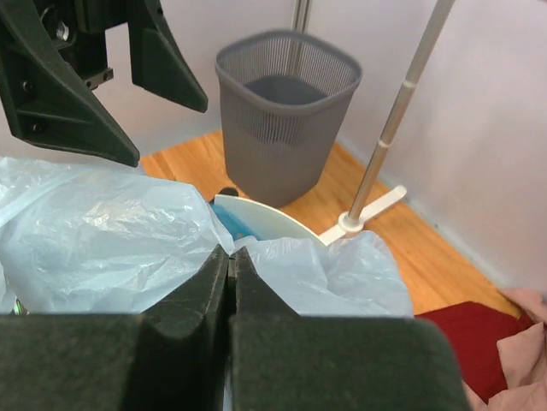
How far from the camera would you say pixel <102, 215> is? ~17.8 centimeters
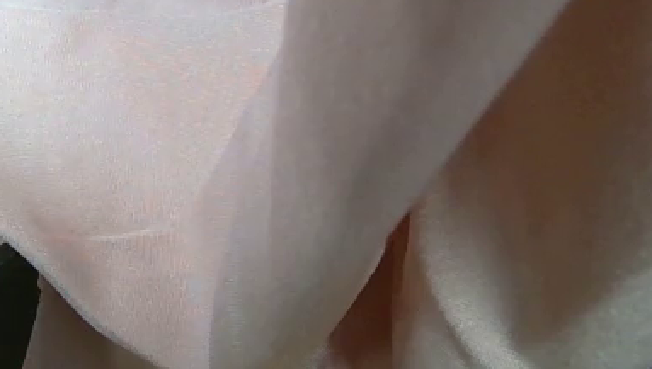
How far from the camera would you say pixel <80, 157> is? ~14.9 centimeters
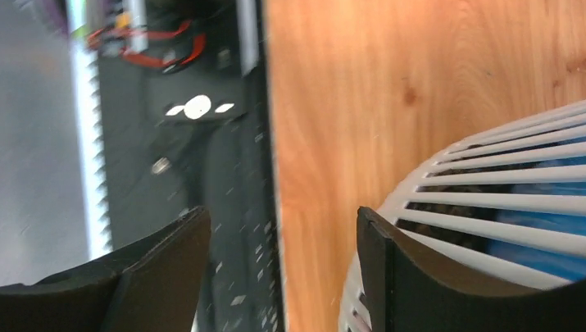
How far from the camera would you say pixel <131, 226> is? ~25.6 centimeters
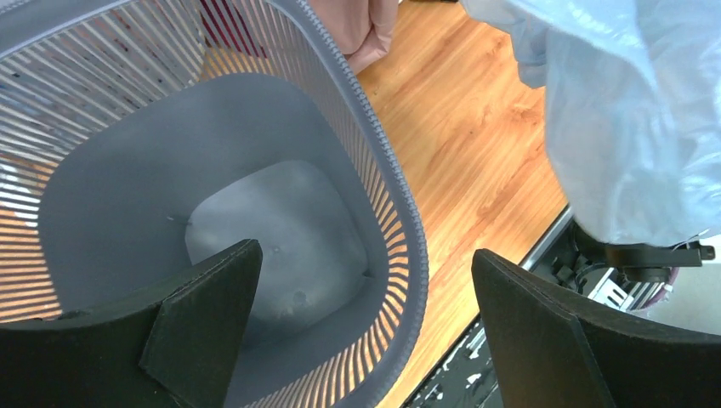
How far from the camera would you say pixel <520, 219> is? ~46.1 centimeters
